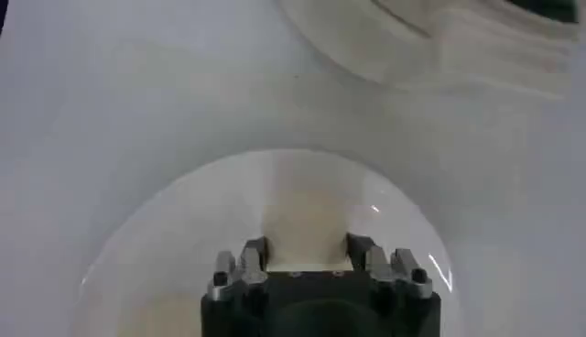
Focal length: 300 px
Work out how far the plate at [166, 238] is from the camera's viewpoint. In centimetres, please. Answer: 21.7 cm.
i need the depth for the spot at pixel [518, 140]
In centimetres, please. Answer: 30.7 cm.
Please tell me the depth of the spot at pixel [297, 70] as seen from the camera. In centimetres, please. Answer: 26.0 cm.
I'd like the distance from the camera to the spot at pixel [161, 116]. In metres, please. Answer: 0.234 m.
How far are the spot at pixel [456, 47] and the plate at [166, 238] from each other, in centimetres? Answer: 21.6 cm.
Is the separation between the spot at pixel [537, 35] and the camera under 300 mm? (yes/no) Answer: Yes.
